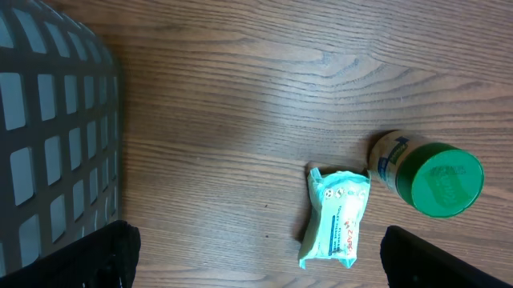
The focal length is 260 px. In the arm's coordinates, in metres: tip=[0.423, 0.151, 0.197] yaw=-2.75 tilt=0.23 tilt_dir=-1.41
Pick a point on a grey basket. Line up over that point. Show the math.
Grey basket: pixel (59, 68)
Where the gripper would land: (246, 133)
Error right in the image ~ -0.108 m
Error up in the image ~ 0.062 m
Image right, in the arm's axes = (cos(yaw), sin(yaw)) = (cos(-2.75), sin(-2.75)) = (-0.924, -0.382)
Image up, in the arm's axes = (-sin(yaw), cos(yaw)) = (0.382, -0.924)
Move = error right * image right + error up * image up = -0.108 * (-0.924, -0.382) + 0.062 * (0.382, -0.924) = (0.123, -0.016) m
Target = tip + move = (0.423, 0.151) + (0.123, -0.016) = (0.546, 0.135) m
Distance to move = sqrt(0.123**2 + (-0.016)**2) = 0.124 m
Already lined up (within 0.02 m)? 0.124 >= 0.02, so no
